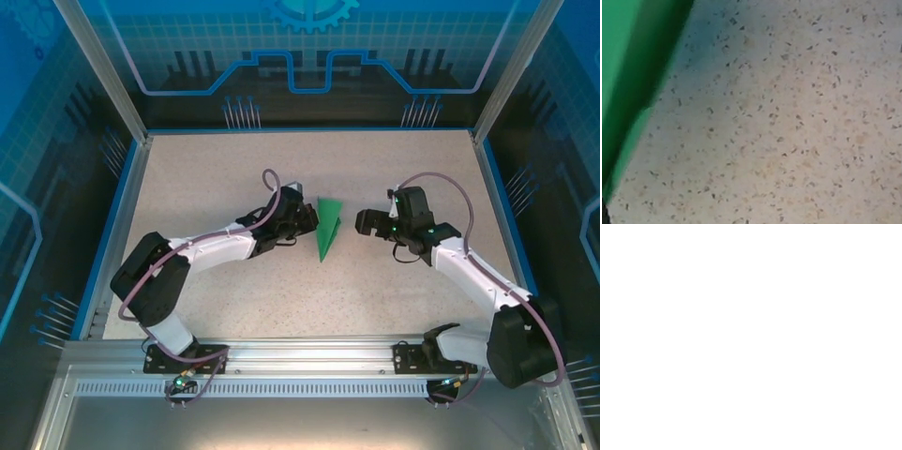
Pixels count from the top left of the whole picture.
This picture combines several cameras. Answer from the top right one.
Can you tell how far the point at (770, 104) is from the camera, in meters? It's about 0.236 meters away.
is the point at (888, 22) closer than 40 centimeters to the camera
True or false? true
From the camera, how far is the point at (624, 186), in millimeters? Depth: 279 millimeters.
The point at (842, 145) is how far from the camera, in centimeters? 21.5 centimeters, roughly.
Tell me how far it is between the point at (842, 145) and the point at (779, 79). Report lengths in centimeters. About 4.9 centimeters, straight-line.
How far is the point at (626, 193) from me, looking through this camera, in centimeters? Estimated at 27.8 centimeters.
